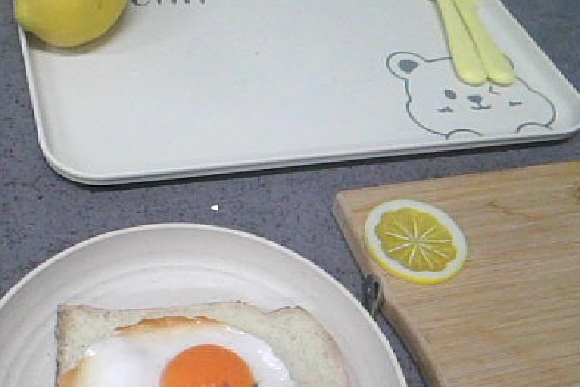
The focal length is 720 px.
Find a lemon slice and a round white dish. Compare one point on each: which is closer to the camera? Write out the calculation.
Lemon slice: pixel (414, 242), depth: about 39.8 cm
Round white dish: pixel (15, 381), depth: about 33.0 cm
Comparison: 33.0 < 39.8
Answer: round white dish
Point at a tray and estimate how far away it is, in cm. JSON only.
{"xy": [264, 94], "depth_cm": 48.6}
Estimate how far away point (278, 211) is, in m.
0.427
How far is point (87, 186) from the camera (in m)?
0.418
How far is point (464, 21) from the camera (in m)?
0.568
